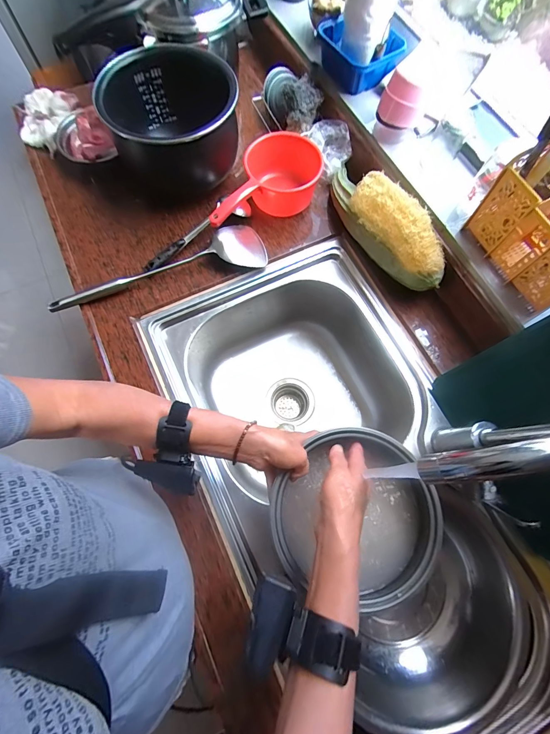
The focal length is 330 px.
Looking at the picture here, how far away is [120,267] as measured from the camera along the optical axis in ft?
1.976

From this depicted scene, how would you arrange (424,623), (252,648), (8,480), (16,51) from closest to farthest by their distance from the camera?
(8,480)
(252,648)
(424,623)
(16,51)

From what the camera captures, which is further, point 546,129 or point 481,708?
point 481,708

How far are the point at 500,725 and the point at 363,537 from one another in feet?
0.962

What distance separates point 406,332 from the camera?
0.577 m

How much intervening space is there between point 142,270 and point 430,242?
490mm

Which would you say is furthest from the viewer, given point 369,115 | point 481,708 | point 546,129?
point 369,115

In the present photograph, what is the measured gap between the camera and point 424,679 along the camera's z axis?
0.479 metres

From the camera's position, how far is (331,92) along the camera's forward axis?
66.1cm

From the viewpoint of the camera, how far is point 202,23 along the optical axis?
581mm

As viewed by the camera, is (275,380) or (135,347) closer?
(135,347)

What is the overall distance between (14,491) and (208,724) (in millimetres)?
1297

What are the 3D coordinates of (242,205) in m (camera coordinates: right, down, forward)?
(-0.062, -0.306, 0.617)

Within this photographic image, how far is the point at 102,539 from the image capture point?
0.269m

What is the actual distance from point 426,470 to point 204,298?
46.9 centimetres

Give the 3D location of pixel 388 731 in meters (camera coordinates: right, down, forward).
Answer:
(0.147, 0.470, 0.425)

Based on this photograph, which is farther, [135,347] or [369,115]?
[369,115]

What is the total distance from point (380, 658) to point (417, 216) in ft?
2.299

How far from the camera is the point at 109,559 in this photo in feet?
0.886

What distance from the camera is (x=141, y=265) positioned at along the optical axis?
59.7cm

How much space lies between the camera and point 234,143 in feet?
1.911

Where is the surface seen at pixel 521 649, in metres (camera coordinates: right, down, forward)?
(0.339, 0.389, 0.453)

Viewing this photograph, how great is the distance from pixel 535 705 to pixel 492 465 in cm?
45.6
